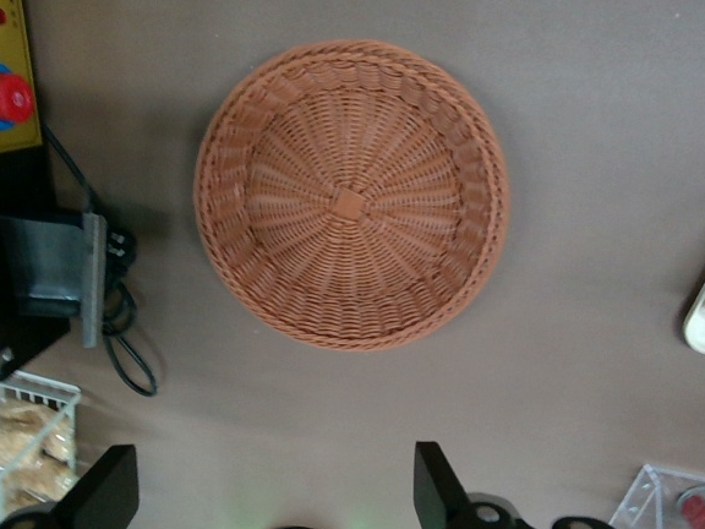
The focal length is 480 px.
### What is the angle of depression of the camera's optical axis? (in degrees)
68°.

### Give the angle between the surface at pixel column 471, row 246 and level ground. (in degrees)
59°.

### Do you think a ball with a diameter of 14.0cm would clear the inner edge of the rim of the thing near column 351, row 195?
Yes.

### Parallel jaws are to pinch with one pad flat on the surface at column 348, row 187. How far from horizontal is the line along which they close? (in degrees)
89°.

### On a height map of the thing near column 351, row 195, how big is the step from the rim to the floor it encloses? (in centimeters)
4.4cm.

